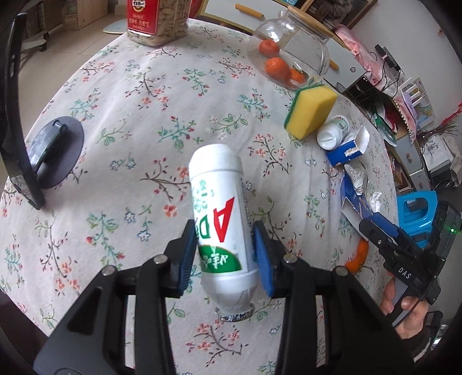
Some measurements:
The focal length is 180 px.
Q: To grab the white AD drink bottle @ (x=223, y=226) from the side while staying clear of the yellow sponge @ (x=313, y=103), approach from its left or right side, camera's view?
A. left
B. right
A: A
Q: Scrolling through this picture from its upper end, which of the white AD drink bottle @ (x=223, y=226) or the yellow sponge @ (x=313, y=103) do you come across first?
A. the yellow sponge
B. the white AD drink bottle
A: A
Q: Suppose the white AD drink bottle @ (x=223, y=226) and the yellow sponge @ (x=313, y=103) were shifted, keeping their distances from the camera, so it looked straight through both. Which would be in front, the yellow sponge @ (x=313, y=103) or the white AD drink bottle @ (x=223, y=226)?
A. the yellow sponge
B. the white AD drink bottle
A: B
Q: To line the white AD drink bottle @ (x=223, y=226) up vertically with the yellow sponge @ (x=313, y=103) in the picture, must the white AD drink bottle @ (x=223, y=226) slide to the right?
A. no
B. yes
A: B
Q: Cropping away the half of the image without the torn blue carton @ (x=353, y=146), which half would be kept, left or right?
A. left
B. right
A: B
